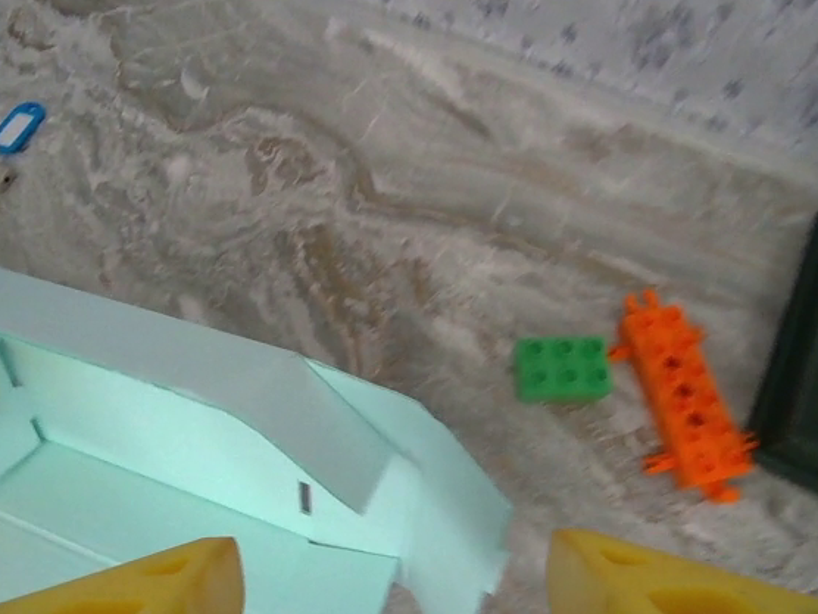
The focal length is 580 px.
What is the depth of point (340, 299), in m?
0.35
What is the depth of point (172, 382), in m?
0.16
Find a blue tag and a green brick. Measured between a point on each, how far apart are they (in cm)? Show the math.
Blue tag: at (13, 125), depth ≈ 39.2 cm
Green brick: at (562, 367), depth ≈ 30.9 cm
Difference in the image plane ≈ 38.7 cm
Depth difference = 39.2 − 30.9 = 8.3 cm
Straight-line distance = √(difference in the image plane² + depth difference²) = √(38.7² + 8.3²) = 39.6 cm
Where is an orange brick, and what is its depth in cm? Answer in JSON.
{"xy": [684, 395], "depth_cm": 30.6}
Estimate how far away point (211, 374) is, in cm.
16.8
